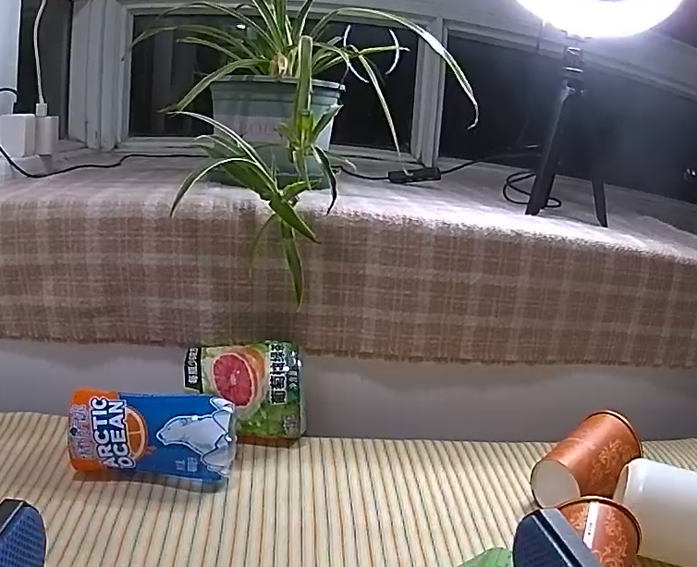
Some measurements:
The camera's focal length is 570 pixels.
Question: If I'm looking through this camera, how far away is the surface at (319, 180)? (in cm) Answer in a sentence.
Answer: From where the picture was taken, the surface at (319, 180) is about 42.9 centimetres away.

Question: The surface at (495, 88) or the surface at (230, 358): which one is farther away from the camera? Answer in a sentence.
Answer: As for the surface at (495, 88) and the surface at (230, 358), the farther away is the surface at (495, 88).

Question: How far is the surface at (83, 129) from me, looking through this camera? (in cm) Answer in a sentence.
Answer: Seen from the camera, the surface at (83, 129) lies at a depth of 106.4 centimetres.

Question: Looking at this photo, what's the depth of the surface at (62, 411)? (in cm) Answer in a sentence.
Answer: The surface at (62, 411) lies at roughly 49.3 centimetres from the camera.

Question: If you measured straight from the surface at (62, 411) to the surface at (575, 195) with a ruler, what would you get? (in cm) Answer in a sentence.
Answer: The 3D distance between the surface at (62, 411) and the surface at (575, 195) comes to 112.0 centimetres.

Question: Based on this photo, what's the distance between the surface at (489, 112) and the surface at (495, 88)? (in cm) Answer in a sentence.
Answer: The vector from the surface at (489, 112) to the surface at (495, 88) has a length of 6.0 centimetres.

